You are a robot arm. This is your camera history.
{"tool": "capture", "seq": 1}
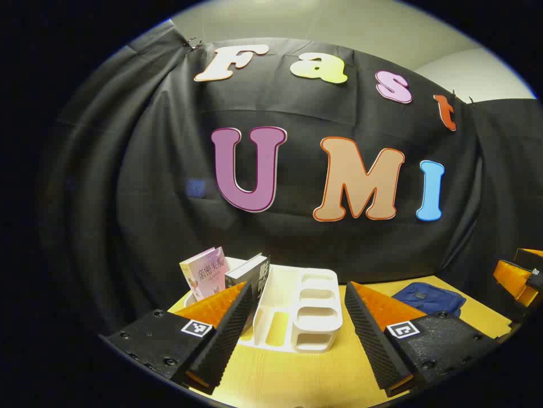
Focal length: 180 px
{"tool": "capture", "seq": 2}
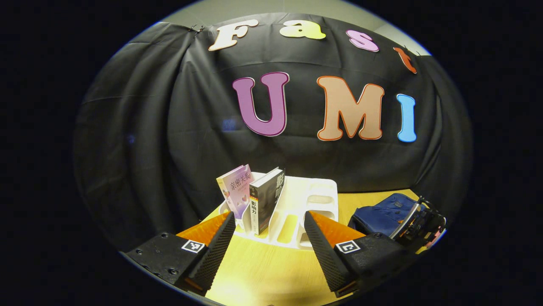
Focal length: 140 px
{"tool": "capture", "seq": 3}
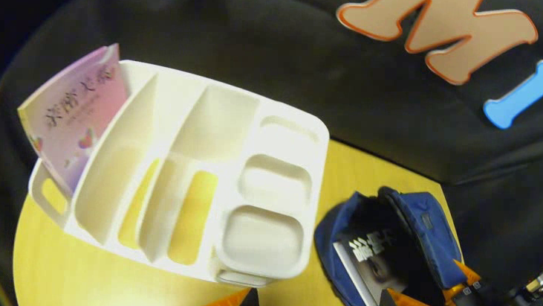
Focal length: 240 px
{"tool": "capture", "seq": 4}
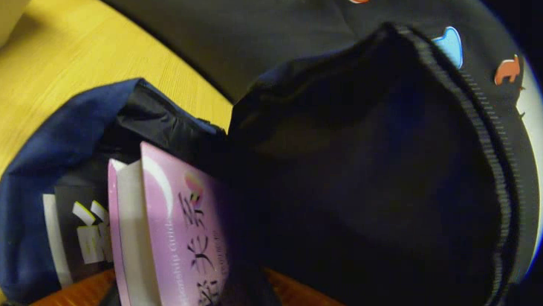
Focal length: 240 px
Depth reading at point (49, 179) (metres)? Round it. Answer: ~0.11 meters
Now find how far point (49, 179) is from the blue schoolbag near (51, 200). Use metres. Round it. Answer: ~0.02 meters
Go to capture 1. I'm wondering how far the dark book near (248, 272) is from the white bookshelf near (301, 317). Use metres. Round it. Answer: ~0.15 meters
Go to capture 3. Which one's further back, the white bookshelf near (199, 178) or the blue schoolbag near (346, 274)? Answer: the white bookshelf
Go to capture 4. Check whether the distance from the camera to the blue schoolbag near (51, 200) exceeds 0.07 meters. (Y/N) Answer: Y
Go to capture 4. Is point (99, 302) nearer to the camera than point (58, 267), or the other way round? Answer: point (99, 302)
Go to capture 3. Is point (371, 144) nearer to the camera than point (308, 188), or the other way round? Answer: point (308, 188)
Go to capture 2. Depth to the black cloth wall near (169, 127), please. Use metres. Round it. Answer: ~0.51 meters
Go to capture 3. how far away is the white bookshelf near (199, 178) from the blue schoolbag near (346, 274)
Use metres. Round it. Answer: ~0.33 meters
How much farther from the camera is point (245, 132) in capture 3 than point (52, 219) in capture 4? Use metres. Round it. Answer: 0.27 meters
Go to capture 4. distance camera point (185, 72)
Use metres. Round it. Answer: ~0.38 meters
